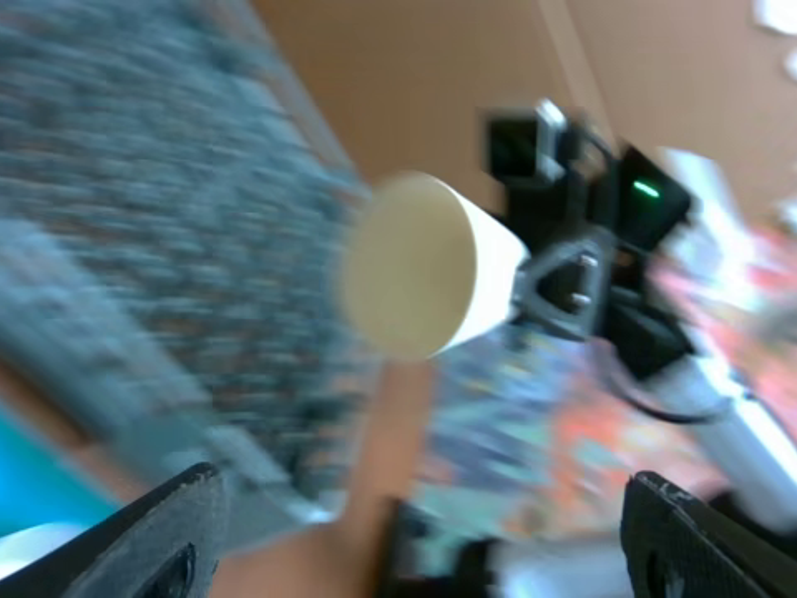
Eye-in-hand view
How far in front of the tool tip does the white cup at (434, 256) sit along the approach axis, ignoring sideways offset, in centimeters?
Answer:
approximately 13.8 centimeters
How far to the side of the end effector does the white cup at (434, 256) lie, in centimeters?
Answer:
right: 0.4 centimeters
